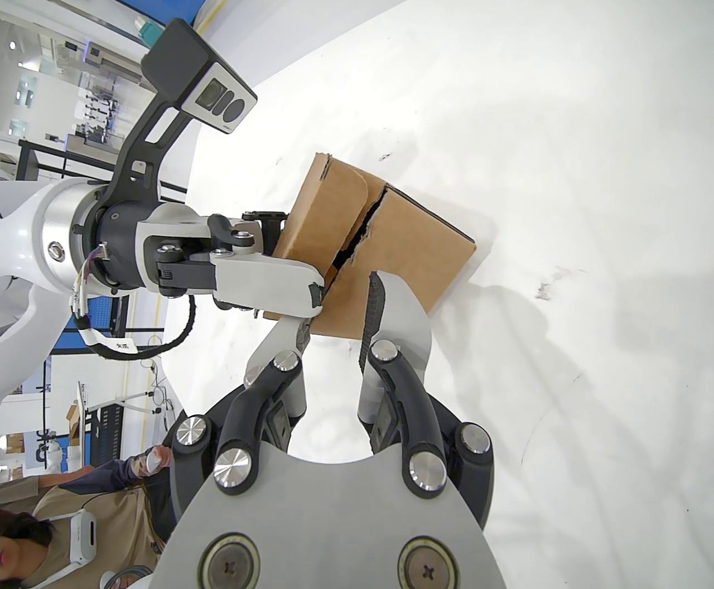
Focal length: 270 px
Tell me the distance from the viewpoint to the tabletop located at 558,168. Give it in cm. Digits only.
13.8
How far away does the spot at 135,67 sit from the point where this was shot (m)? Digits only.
3.007
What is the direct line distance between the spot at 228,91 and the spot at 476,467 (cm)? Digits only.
20.8
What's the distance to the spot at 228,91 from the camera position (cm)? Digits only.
15.2
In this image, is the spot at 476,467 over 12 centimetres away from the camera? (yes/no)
no
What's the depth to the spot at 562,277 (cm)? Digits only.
13.4
